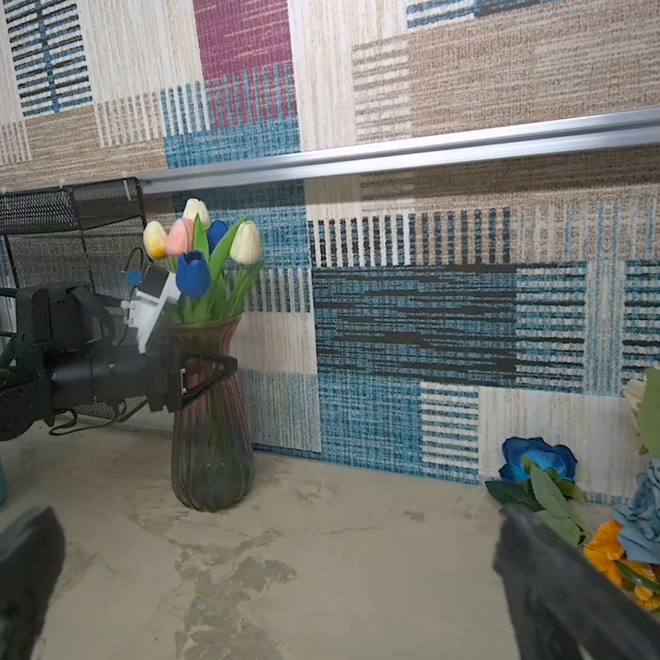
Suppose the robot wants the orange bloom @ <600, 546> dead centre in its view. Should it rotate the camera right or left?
Right.
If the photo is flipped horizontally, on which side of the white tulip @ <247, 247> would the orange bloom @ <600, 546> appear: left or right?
Left.
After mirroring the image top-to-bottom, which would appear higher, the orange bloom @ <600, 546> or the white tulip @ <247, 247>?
The orange bloom.
